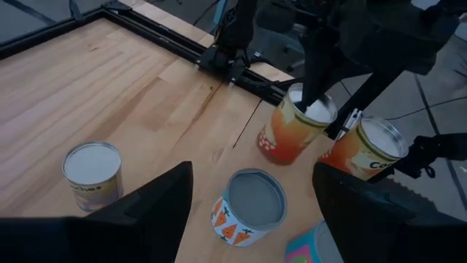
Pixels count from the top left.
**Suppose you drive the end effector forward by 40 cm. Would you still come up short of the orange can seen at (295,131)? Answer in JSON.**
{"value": false}

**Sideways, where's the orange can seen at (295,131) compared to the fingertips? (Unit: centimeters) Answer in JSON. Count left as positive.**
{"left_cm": -7.0}

